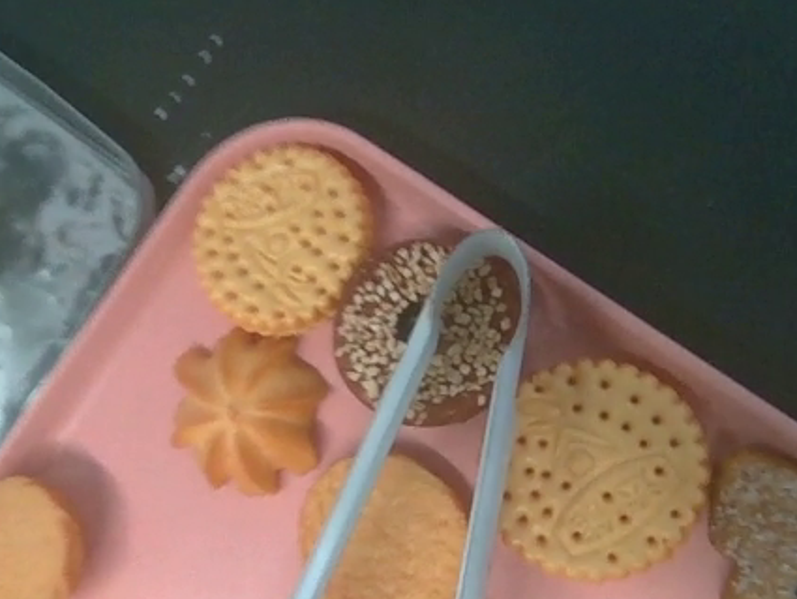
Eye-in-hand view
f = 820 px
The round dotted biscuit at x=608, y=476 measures 3.9 cm across.
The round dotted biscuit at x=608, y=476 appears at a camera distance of 17.2 cm.
